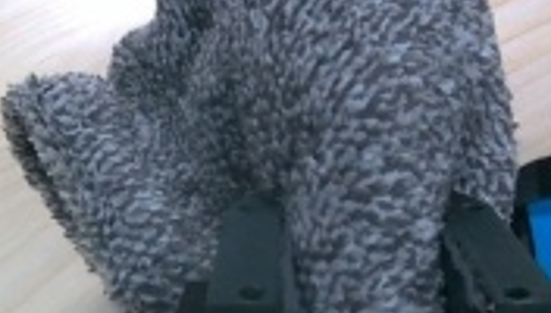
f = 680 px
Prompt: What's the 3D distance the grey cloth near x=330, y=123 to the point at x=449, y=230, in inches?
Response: 0.7

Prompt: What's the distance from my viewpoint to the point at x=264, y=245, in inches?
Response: 3.0

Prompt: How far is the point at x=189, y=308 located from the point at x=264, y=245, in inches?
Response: 0.5

